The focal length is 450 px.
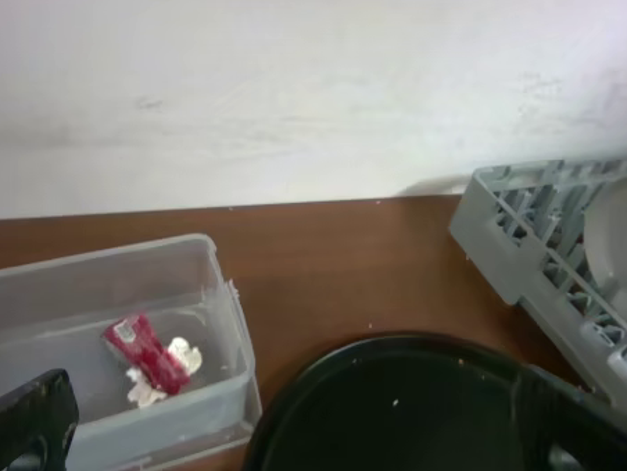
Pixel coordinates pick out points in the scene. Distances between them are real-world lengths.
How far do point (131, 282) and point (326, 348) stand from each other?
230 mm

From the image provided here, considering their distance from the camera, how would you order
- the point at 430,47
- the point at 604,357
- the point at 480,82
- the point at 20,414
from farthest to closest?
the point at 480,82
the point at 430,47
the point at 604,357
the point at 20,414

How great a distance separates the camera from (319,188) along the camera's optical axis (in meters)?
0.702

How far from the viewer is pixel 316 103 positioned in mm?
605

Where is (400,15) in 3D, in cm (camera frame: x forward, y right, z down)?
(55.0, 10.5, -26.7)

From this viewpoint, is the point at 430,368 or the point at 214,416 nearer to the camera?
the point at 214,416

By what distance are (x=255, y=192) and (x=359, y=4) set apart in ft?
0.961

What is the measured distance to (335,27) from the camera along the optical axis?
1.779 ft

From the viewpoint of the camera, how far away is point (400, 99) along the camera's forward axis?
62.6 centimetres

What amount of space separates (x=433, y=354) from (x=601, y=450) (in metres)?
0.458

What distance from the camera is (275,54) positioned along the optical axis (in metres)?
0.549

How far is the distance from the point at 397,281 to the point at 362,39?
0.311m

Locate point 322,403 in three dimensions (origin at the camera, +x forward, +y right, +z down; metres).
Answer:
(0.458, 0.009, 0.170)

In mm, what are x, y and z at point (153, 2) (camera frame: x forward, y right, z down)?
(484, -176, -256)

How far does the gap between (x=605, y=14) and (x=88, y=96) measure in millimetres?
677

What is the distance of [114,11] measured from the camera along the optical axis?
18.98 inches

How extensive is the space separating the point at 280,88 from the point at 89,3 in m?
0.234

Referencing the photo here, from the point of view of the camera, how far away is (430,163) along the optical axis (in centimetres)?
71.2

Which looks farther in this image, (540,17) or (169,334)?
(540,17)

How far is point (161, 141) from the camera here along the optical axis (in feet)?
1.951

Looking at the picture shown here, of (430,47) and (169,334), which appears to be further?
(430,47)

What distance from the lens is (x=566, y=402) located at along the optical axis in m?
0.079

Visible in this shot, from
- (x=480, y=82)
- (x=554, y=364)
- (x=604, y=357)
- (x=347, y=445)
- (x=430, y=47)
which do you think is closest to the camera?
(x=347, y=445)
